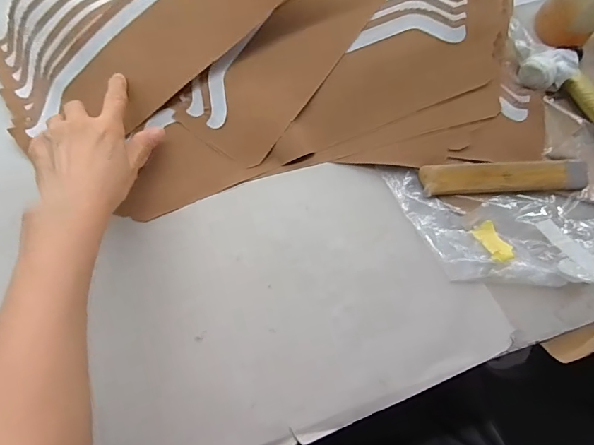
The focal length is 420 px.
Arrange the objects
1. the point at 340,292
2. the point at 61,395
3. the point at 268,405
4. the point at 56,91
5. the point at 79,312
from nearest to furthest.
the point at 61,395 < the point at 79,312 < the point at 268,405 < the point at 340,292 < the point at 56,91

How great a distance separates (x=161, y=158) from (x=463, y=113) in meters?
0.320

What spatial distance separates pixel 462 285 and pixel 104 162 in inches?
13.16

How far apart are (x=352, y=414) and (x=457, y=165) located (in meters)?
0.263

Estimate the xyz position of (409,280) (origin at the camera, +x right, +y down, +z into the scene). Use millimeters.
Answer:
(109, 57, 407)

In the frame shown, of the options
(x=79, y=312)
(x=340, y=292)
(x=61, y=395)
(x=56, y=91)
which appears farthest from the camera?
(x=56, y=91)

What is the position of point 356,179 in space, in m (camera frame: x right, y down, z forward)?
(0.061, -0.044, 0.437)

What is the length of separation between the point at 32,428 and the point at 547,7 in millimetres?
613

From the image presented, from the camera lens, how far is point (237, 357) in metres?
0.374

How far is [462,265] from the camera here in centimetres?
40.2

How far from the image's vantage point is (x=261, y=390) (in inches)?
14.38

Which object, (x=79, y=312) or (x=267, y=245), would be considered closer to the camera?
(x=79, y=312)

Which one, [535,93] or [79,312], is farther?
[535,93]

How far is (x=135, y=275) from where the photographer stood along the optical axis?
38.0cm

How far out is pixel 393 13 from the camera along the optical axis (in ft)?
1.476

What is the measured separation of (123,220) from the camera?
405 millimetres

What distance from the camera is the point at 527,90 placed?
1.503ft

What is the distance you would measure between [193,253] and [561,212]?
14.56 inches

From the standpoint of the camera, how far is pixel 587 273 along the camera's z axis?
0.387 m

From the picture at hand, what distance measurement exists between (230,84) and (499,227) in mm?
307

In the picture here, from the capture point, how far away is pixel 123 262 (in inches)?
14.99

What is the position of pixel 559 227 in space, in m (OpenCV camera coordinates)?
(0.262, 0.005, 0.416)
